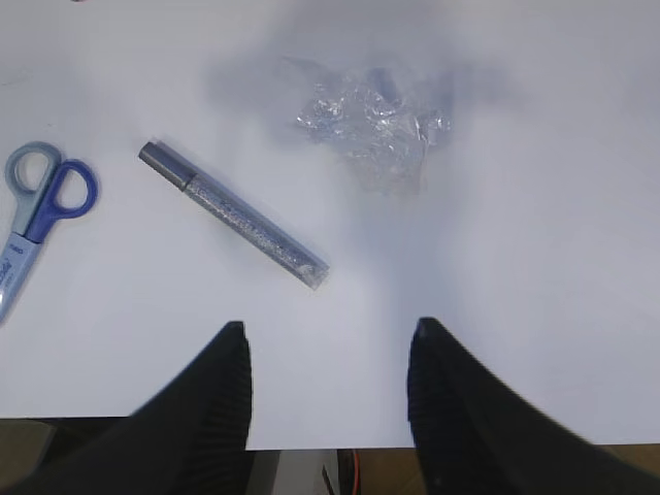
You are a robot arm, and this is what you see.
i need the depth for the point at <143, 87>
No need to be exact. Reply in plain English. Roughly 0.30 m.
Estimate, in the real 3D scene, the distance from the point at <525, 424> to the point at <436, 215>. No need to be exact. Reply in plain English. It's about 0.24 m.
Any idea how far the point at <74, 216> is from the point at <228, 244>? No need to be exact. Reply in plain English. It's about 0.09 m.
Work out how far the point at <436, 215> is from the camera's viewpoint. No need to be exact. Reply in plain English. Estimated at 0.31 m.
